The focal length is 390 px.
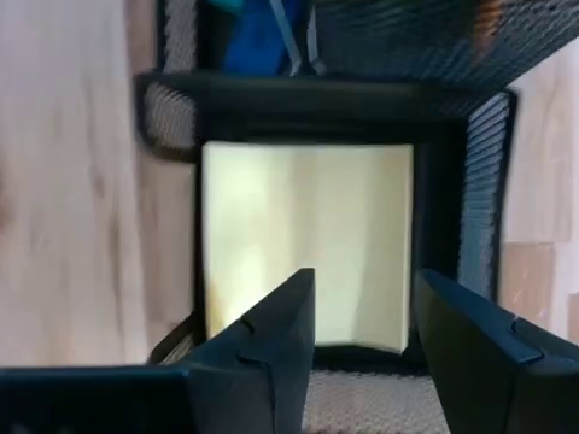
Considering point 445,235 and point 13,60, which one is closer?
point 445,235

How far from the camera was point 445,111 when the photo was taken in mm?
135

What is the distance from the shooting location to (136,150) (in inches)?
6.56

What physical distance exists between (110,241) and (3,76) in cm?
7.9

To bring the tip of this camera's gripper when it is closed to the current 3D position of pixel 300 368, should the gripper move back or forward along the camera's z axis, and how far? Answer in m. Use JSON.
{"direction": "back", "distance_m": 0.025}

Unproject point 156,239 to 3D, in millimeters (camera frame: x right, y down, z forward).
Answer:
(-54, 9, 168)

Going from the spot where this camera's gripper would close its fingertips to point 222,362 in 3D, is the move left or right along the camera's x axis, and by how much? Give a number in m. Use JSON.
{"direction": "left", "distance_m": 0.033}

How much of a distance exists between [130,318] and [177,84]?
4.21 inches

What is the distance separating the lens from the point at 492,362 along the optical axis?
0.204 ft

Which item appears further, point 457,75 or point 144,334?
point 144,334

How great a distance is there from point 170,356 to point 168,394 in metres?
0.15

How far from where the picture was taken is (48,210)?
175 millimetres

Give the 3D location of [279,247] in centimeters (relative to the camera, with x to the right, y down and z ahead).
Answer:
(-0.4, 1.2, 16.1)

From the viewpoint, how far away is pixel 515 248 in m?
0.15

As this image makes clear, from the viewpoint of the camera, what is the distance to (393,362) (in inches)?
6.24

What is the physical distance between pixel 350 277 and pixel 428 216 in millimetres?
40

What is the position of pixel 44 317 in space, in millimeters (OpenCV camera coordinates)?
(-104, 43, 179)

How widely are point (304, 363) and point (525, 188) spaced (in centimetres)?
11.4

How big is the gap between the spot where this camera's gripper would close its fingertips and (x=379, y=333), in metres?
0.06

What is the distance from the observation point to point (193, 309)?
169mm

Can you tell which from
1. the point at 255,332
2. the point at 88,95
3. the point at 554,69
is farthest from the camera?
the point at 88,95

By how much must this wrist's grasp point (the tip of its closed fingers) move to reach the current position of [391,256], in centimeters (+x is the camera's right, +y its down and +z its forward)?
(1.8, -0.3, 4.7)

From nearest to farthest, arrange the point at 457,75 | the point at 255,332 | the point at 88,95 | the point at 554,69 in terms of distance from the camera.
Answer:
the point at 255,332 < the point at 457,75 < the point at 554,69 < the point at 88,95

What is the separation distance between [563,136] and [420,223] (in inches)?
2.53

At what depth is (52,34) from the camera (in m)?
0.17

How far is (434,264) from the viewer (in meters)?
0.15
